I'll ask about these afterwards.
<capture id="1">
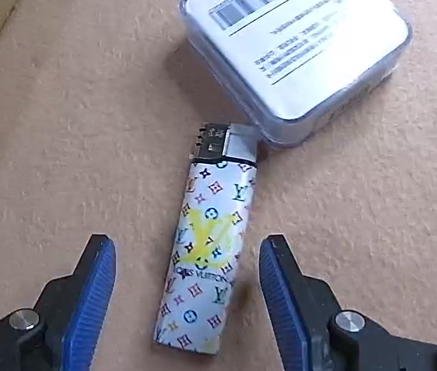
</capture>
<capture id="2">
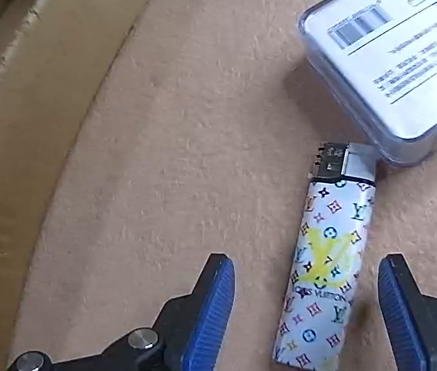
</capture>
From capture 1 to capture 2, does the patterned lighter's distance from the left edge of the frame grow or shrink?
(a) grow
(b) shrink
(a) grow

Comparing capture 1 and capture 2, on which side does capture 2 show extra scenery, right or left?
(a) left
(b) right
(a) left

